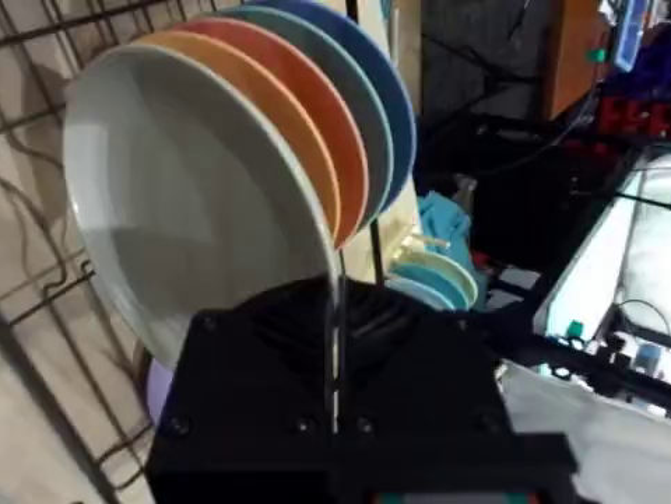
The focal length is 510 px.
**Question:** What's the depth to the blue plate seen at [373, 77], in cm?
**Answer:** 31.5 centimetres

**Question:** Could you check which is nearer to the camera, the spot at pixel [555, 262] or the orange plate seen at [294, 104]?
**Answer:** the orange plate seen at [294, 104]

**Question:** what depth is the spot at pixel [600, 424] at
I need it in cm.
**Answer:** 135.6 centimetres

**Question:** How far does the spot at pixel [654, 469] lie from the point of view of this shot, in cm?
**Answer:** 127.3 centimetres

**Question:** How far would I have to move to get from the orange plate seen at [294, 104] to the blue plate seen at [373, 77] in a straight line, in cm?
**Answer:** 7.5 centimetres

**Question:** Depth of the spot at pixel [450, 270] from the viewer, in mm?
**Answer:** 635 millimetres

